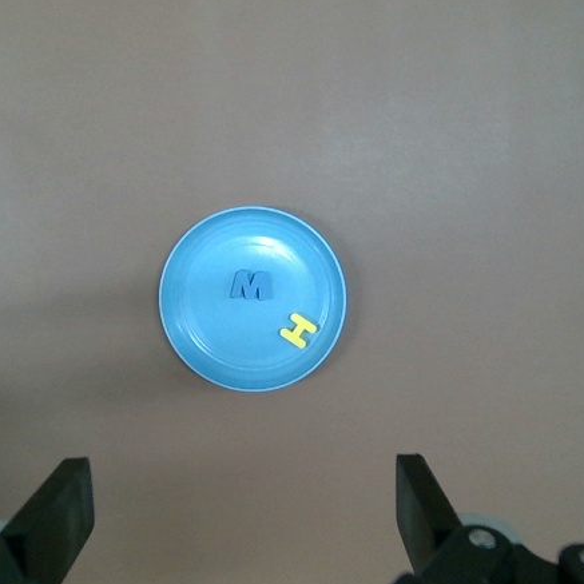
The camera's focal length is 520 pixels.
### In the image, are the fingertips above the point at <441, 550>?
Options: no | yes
yes

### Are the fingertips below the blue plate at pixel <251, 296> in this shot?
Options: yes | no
yes

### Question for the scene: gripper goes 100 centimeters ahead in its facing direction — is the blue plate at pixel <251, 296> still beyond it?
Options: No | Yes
No

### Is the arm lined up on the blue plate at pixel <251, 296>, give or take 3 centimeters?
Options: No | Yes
Yes

